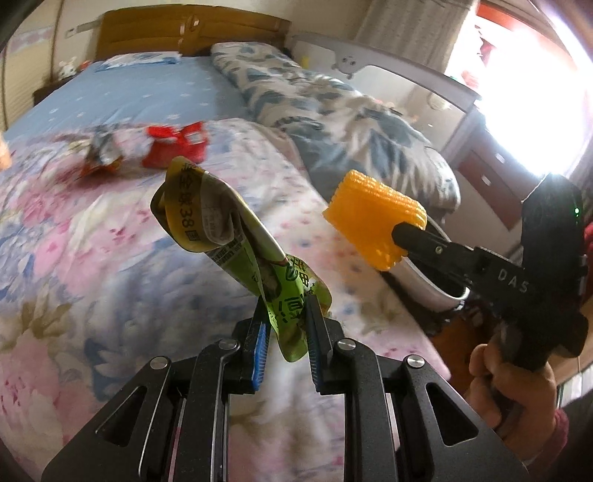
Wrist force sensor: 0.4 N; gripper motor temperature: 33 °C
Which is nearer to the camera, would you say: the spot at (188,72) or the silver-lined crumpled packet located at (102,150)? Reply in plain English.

The silver-lined crumpled packet located at (102,150) is the nearer one.

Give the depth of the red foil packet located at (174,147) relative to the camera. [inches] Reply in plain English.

Around 8.6 inches.

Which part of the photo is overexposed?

The upper right, where bright light comes in, is washed out.

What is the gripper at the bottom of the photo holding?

It is holding a crumpled green wrapper.

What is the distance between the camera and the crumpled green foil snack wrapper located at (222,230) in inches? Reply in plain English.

I'd estimate 3.8 inches.

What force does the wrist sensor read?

0.4 N

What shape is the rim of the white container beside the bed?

The rim is rounded.

